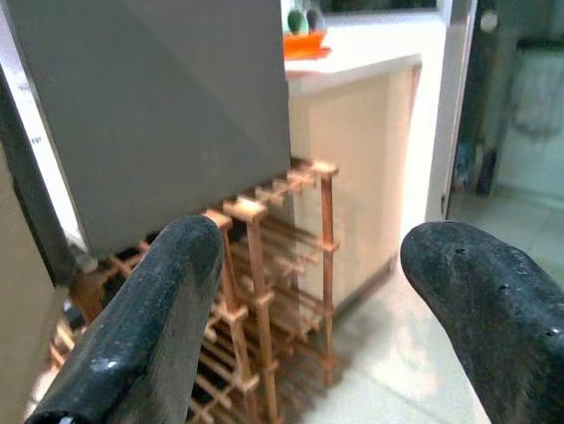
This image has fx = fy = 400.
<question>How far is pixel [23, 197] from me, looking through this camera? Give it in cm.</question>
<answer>44.7</answer>
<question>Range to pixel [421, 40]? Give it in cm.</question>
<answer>100.2</answer>
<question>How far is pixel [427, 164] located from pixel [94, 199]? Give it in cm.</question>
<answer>87.6</answer>
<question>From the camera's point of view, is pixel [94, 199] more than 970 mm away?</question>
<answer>no</answer>
